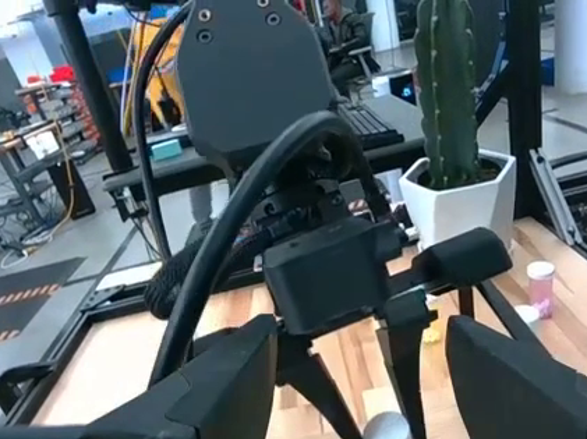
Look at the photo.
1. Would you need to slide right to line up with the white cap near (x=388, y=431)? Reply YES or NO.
YES
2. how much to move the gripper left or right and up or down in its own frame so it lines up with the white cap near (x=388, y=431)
Move 0.025 m right and 0.116 m down.
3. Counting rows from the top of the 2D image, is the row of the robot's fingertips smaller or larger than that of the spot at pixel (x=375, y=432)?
The row number is smaller for the robot's fingertips.
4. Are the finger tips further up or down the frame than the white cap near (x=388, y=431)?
The finger tips are further up in the frame.
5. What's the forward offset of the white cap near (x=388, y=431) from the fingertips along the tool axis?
0.098 m from the fingertips.
